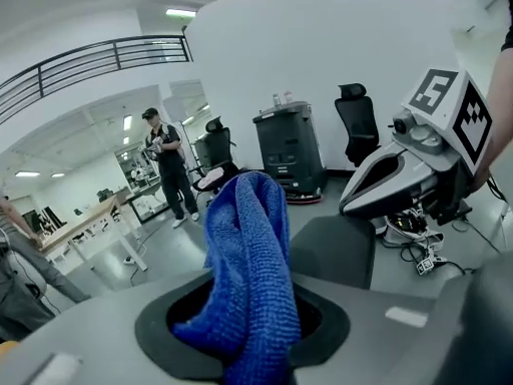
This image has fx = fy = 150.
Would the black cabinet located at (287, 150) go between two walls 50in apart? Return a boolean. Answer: True
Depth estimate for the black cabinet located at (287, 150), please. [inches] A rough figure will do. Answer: About 58in
